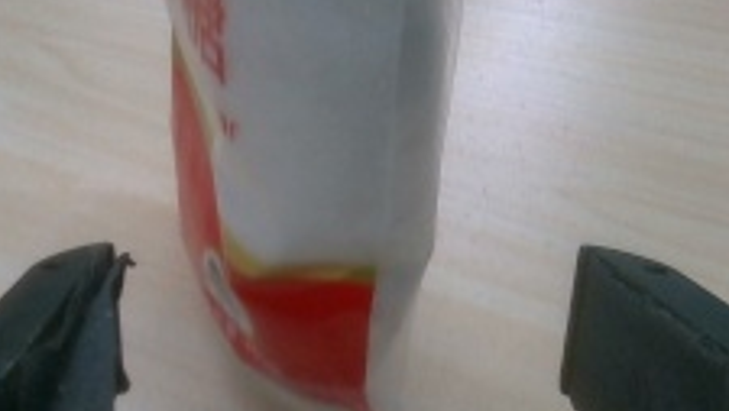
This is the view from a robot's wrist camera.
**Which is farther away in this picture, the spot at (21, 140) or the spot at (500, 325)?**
The spot at (21, 140)

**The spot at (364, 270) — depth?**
5.2 in

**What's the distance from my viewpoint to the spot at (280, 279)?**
5.4 in

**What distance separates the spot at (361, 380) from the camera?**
5.9 in

